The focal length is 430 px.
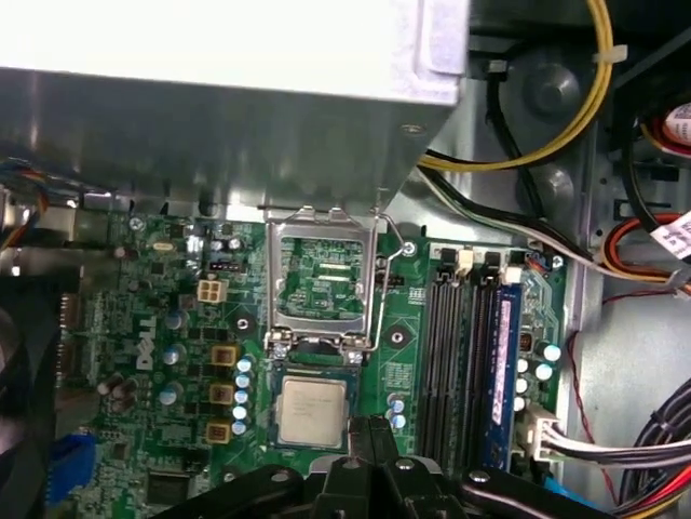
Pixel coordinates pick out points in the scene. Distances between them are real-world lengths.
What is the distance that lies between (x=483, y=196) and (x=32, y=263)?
20.6cm

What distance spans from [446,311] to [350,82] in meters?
0.152

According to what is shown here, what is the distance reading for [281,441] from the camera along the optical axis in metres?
0.203

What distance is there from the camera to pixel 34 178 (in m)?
0.150

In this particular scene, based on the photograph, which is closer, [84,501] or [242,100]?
[242,100]

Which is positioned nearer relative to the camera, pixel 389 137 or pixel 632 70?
pixel 389 137

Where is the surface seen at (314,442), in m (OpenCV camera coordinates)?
(-0.015, 0.085, 0.203)

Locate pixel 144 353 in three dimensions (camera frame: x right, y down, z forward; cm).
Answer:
(-9.9, 4.3, 20.7)

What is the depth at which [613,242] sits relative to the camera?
18.3 cm

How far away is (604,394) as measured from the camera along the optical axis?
220mm

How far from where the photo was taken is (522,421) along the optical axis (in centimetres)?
19.7

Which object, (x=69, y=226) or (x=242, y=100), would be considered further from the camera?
(x=69, y=226)

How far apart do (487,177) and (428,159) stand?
49 millimetres

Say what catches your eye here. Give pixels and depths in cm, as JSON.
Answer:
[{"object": "green motherboard", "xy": [163, 281], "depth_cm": 20.8}, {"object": "cpu", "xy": [311, 411], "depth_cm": 20.2}, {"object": "grey power-supply box", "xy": [217, 97], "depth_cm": 7.3}]

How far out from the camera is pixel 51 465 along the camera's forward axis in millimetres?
181

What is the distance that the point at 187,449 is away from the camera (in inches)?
8.13

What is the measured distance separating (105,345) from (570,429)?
9.28 inches

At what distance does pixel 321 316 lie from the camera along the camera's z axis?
20.8 centimetres
